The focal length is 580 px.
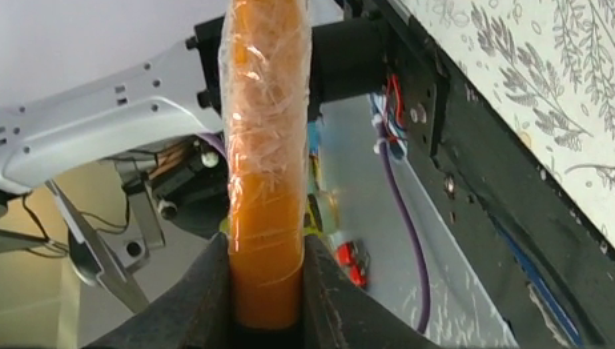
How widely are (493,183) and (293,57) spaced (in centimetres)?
26.2

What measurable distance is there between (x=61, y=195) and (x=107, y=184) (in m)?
0.093

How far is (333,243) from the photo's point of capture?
3.034ft

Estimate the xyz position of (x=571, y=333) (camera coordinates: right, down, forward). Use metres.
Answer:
(0.133, 0.080, 0.299)

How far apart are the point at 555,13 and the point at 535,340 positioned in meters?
0.185

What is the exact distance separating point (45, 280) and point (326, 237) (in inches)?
134.62

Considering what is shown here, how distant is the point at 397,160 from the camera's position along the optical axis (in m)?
0.525

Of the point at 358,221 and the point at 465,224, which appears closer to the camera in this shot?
the point at 465,224

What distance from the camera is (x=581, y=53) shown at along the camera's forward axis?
0.816 ft

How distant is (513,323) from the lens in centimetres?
36.1

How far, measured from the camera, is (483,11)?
0.320 meters

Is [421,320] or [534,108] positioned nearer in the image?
[534,108]

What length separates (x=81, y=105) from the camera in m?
0.432

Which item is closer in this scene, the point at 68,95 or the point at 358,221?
the point at 68,95

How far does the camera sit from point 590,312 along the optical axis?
0.932 ft

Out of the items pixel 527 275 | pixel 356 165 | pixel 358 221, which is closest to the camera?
pixel 527 275

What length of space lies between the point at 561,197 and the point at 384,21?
0.215 m

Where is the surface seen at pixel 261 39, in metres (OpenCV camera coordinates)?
(-0.010, -0.028, 0.117)

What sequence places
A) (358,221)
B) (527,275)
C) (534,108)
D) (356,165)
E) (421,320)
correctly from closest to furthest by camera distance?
1. (534,108)
2. (527,275)
3. (421,320)
4. (356,165)
5. (358,221)

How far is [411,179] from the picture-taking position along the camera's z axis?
1.629 ft

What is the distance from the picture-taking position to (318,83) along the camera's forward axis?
44.6 centimetres

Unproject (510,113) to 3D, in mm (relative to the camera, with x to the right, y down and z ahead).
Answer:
(109, -33, 317)

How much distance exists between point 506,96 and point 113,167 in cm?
66.8
